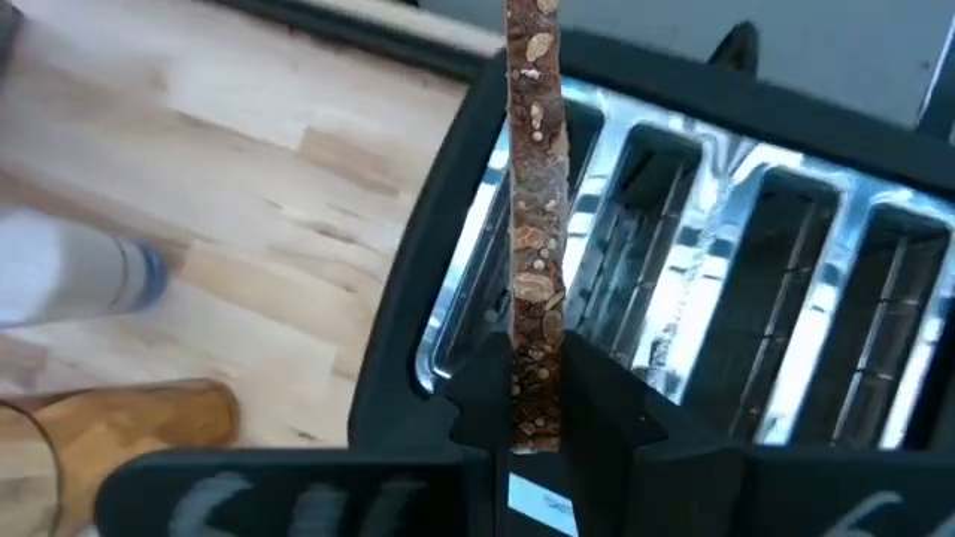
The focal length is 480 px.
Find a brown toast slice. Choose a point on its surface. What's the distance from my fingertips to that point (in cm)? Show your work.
Where the fingertips would meet: pixel (527, 353), depth ≈ 10.9 cm
Brown toast slice: pixel (533, 209), depth ≈ 9.4 cm
Ahead = object depth − fingertip depth = 9.4 − 10.9 = -1.5 cm
Right of the fingertips ≈ 0.0 cm
Down from the fingertips ≈ -3.1 cm
Straight-line distance = √(ahead² + right² + down²) = √((-1.5)² + 0.0² + (-3.1)²) = 3.4 cm
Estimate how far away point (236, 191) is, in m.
0.393
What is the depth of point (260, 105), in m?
0.397
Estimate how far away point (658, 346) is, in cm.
19.5
